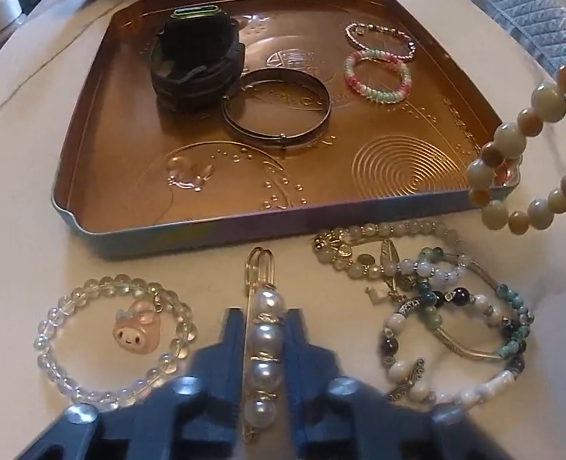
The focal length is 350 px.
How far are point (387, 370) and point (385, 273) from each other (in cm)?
4.1

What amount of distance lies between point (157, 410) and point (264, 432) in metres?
0.057

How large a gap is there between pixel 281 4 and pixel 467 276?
26.7 cm

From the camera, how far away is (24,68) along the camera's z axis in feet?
0.713

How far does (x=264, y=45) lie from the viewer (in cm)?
22.4

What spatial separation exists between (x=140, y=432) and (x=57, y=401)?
80 mm

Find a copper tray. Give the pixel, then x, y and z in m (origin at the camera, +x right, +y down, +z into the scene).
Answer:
[80,140], at (-0.111, -0.050, 0.163)

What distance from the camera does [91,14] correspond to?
26.4cm

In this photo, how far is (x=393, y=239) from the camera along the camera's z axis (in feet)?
0.493

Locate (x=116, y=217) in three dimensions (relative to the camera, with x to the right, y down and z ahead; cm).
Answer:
(-7.7, -0.6, 14.6)

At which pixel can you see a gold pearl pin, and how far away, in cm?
(260,353), 11.4 cm

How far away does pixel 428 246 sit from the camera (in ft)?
0.493

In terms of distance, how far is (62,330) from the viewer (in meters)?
0.119

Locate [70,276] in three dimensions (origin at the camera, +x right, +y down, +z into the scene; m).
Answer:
(-0.094, 0.021, 0.132)

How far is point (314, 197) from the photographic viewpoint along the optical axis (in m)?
0.159

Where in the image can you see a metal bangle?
(277, 111)

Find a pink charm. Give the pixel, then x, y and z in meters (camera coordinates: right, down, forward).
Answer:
(142, 330), at (-0.054, 0.040, 0.123)

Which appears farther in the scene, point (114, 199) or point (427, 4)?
point (427, 4)

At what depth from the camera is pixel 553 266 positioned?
149 mm

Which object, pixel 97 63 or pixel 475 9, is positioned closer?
pixel 97 63

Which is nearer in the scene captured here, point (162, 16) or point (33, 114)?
point (33, 114)

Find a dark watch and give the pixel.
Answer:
(196, 63)
